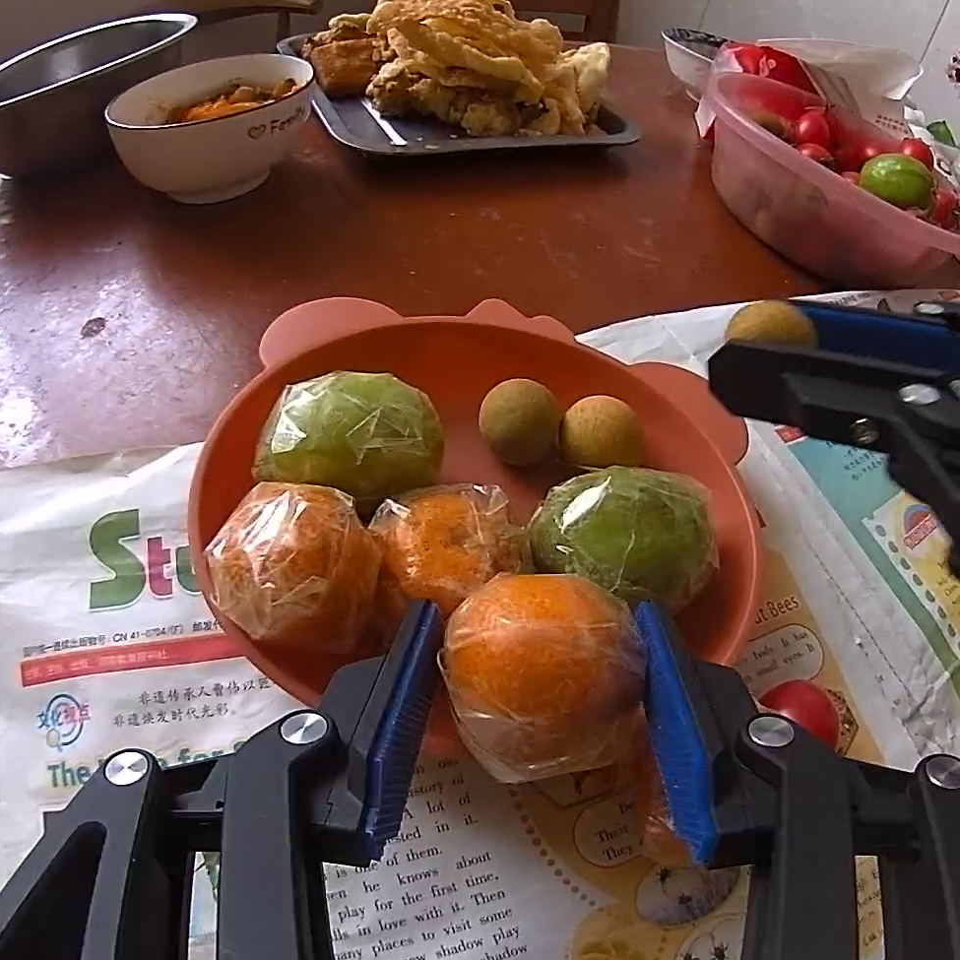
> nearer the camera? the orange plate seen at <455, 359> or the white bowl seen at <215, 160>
The orange plate
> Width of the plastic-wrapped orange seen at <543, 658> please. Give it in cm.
3.5 centimetres
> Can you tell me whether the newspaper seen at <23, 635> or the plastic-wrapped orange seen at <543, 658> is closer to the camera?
The plastic-wrapped orange
